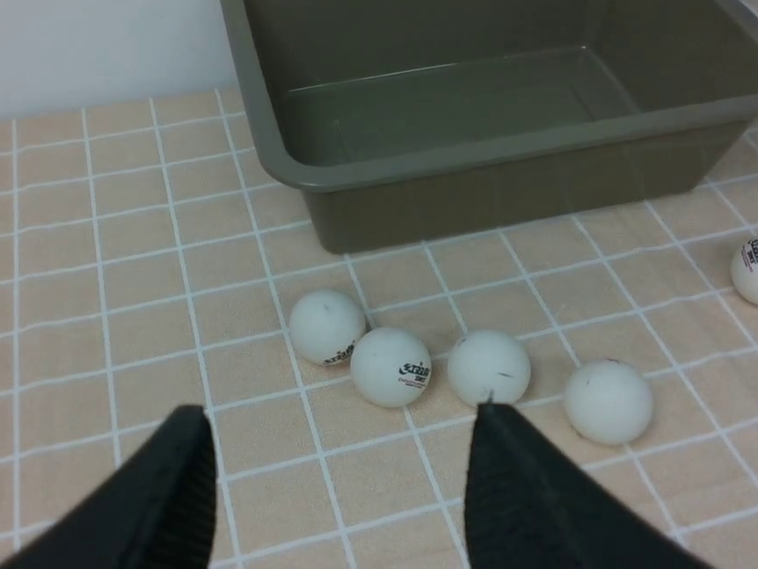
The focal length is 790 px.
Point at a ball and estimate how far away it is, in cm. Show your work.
Location: (389, 369)
Edges: (350, 368), (431, 368)
Size in the image = 431 − 350 = 81 px
Actual size ≈ 3.9 cm
Depth = focal length × actual size ÷ size in the image = 790 × 3.9 ÷ 81 = 38.0 cm
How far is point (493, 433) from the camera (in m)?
0.104
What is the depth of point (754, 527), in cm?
35.7
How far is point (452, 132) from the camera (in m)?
0.542
